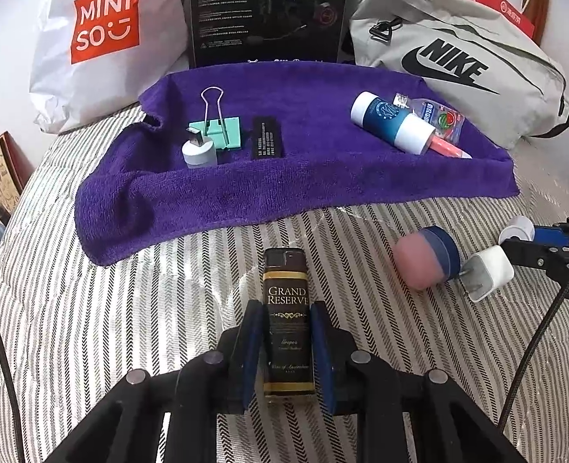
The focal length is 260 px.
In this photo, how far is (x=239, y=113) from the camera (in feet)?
0.77

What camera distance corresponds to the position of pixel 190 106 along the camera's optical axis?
23.9cm

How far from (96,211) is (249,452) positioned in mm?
143

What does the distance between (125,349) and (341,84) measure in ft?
1.12

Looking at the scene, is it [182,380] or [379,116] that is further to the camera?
[379,116]

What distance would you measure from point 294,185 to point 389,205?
7.5cm

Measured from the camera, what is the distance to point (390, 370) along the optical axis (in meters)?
0.07

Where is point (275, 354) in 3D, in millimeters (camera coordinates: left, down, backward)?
(4, 54, -104)

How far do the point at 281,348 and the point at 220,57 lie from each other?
35.7cm

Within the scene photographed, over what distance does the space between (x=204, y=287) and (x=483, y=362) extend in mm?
172

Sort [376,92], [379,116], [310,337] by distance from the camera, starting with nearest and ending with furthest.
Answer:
1. [310,337]
2. [379,116]
3. [376,92]

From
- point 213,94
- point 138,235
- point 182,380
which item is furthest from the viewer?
point 213,94

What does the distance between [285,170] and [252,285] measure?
0.06m

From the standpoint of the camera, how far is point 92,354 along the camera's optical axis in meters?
0.10

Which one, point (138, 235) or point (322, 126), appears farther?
point (322, 126)

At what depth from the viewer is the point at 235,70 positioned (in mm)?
254

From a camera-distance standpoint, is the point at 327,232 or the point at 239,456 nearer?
the point at 239,456

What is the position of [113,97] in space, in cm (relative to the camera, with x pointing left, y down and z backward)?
(20.8, -16.7, -23.3)

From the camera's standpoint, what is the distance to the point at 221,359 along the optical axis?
0.241ft

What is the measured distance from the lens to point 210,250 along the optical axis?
0.479 ft

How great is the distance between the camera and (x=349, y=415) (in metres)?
0.09

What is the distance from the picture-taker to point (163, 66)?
0.25 meters

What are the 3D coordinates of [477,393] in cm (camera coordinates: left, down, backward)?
(-11.1, 9.1, -9.3)
